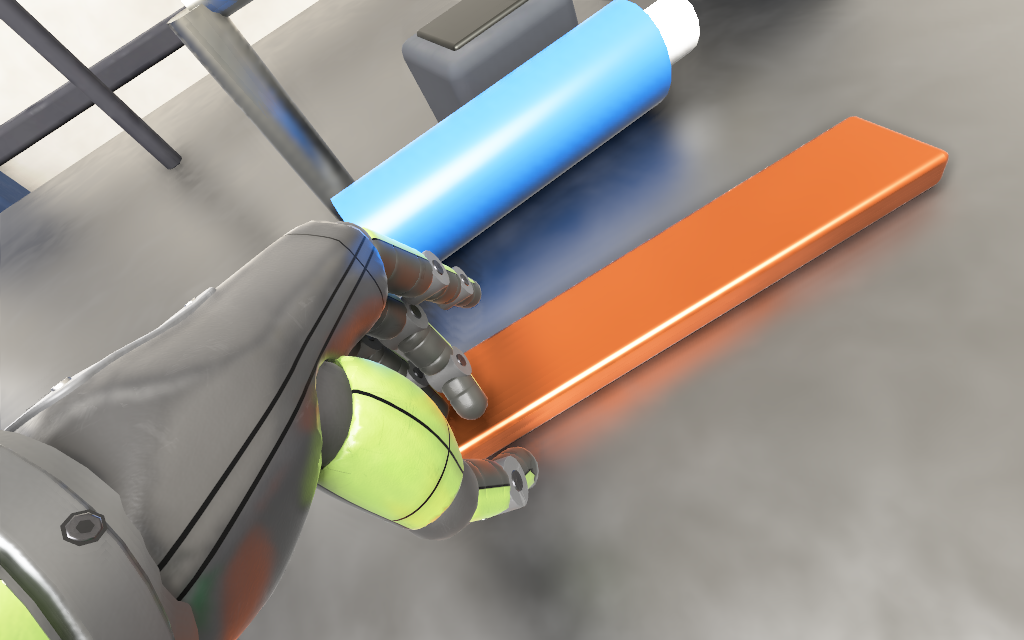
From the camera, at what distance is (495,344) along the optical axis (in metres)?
0.227

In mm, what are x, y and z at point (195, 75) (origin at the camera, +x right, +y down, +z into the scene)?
(-1825, -1410, 2716)

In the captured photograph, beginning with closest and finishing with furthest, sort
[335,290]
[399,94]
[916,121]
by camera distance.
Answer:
[335,290] → [916,121] → [399,94]

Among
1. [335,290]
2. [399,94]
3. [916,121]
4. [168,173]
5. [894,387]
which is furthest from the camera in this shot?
[168,173]

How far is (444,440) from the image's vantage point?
0.111 meters

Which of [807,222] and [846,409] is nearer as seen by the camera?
[846,409]

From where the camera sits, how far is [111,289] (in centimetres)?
48.5

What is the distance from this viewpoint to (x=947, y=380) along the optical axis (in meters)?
0.165

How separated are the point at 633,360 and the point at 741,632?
0.100 metres

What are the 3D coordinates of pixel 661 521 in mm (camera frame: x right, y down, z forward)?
(55, 74, 172)

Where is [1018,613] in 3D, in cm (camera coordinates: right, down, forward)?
(13.7, 7.9, 12.7)

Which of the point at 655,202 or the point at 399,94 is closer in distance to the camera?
the point at 655,202

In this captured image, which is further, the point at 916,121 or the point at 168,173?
the point at 168,173

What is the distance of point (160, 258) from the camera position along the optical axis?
485 mm

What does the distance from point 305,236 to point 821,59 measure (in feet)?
1.066

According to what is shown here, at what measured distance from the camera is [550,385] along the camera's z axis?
202 mm

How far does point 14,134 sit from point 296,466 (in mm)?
1069

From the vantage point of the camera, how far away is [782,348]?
0.633 feet

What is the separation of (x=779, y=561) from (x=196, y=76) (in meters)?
3.527

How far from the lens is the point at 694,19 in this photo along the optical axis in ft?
0.956

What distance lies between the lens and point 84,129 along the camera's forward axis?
2607mm

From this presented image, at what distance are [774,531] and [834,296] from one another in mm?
102

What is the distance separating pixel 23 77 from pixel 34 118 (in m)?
2.528
